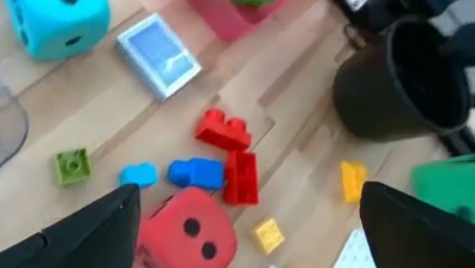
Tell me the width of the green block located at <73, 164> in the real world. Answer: About 1.3 inches.
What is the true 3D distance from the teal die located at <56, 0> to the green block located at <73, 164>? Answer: About 6.2 inches.
